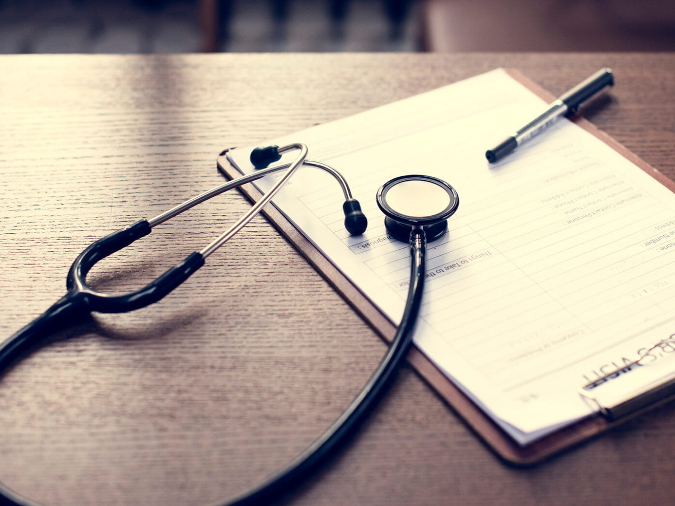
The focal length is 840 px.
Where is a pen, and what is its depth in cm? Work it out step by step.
Location: (553, 112)
Endpoints: (486, 160), (610, 72)
Apparent size = sqrt((610 - 486)^2 + (160 - 72)^2) = 152 px
True size: about 10.9 cm
Depth = focal length * true size / apparent size = 840 * 10.9 / 152 = 60.2 cm
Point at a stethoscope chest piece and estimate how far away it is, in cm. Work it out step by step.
Location: (416, 206)
Endpoints: (378, 207), (458, 204)
Apparent size = sqrt((458 - 378)^2 + (207 - 204)^2) = 80 px
True size: about 4.7 cm
Depth = focal length * true size / apparent size = 840 * 4.7 / 80 = 49.4 cm
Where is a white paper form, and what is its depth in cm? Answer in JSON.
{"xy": [531, 250], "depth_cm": 48.2}
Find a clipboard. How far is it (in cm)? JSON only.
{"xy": [591, 420], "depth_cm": 39.7}
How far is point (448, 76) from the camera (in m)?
0.652
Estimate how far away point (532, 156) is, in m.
0.564
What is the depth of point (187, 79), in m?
0.623
